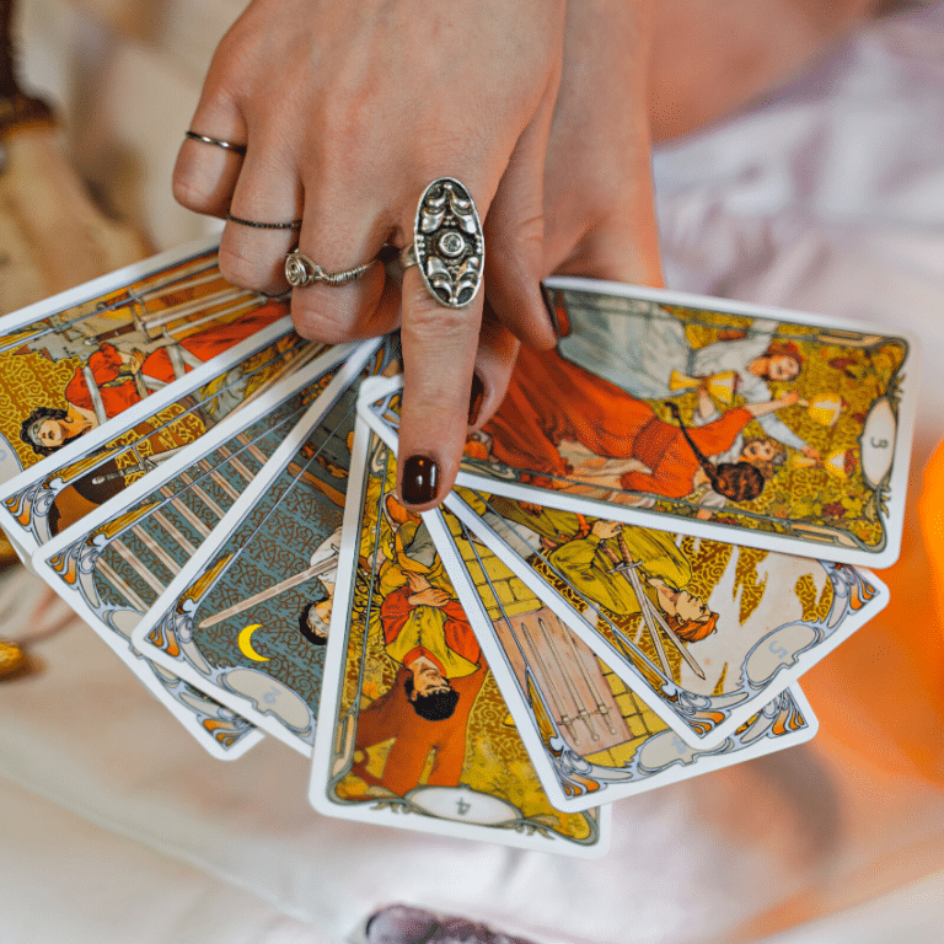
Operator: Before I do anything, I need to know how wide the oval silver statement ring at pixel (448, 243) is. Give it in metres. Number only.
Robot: 0.017
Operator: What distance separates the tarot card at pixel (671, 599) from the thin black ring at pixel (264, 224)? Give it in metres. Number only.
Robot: 0.124
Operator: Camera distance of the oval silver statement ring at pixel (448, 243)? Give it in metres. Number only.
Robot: 0.216
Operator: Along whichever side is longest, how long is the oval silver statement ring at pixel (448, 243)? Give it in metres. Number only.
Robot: 0.026
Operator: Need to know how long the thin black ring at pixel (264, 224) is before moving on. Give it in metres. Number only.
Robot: 0.017
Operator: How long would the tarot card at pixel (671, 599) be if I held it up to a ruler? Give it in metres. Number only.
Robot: 0.117
